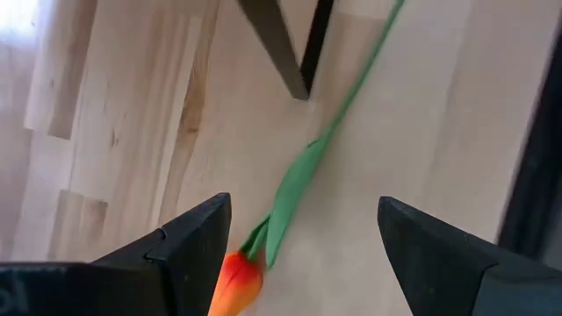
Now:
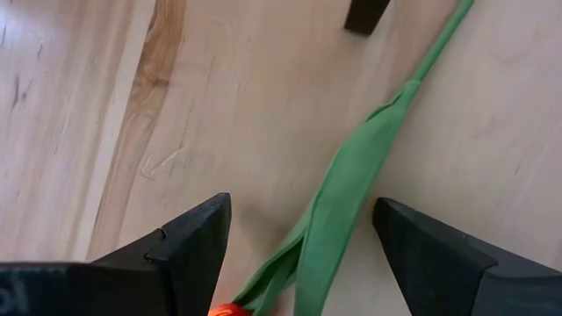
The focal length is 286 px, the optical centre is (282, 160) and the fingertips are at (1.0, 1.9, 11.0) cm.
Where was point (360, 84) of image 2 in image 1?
[304, 127]
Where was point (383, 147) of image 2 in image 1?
[313, 165]
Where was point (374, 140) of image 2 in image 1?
[308, 161]
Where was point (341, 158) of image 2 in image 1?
[290, 171]
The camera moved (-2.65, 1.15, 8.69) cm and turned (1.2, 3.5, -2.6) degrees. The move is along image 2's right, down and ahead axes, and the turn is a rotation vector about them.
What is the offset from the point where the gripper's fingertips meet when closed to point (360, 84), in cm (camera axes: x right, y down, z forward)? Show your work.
Same point in image 1: (304, 127)
Lens distortion: small
With the camera's turn undone = (304, 127) rotated by (-1.2, -3.5, 2.6) degrees = (288, 134)
Disparity in x = 288 - 360 = -72 px
Pixels from centre = 288 - 282 = 6 px
Depth = (focal length * move right - pixels from centre * move ahead) / disparity = (286 * (-2.65) - 6 * 8.69) / (-72) = (-757.9 - 52.14) / (-72) = -810.04 / (-72) = 11.3 cm
Right of the camera = (x - centre x) * depth / focal length = (360 - 282) * 11.3 / 286 = 3.1 cm
Down from the camera = (y - centre y) * depth / focal length = (84 - 160) * 11.3 / 286 = -3.0 cm
Offset = (right, down, depth) - fingertips = (3.1, -3.0, 11.3) - (1.0, 1.9, 11.0) = (2.1, -4.9, 0.3) cm
Between the fingers? no
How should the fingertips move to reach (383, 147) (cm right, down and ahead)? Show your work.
Same point in image 1: (313, 165)
Lens distortion: small
With the camera's turn undone = (313, 165) rotated by (-1.2, -3.5, 2.6) degrees = (295, 172)
Disparity in x = 295 - 383 = -88 px
Pixels from centre = 295 - 282 = 13 px
Depth = (focal length * move right - pixels from centre * move ahead) / disparity = (286 * (-2.65) - 13 * 8.69) / (-88) = (-757.9 - 112.97) / (-88) = -870.87 / (-88) = 9.9 cm
Right of the camera = (x - centre x) * depth / focal length = (383 - 282) * 9.9 / 286 = 3.5 cm
Down from the camera = (y - centre y) * depth / focal length = (147 - 160) * 9.9 / 286 = -0.5 cm
Offset = (right, down, depth) - fingertips = (3.5, -0.5, 9.9) - (1.0, 1.9, 11.0) = (2.5, -2.4, -1.1) cm
Between the fingers? no
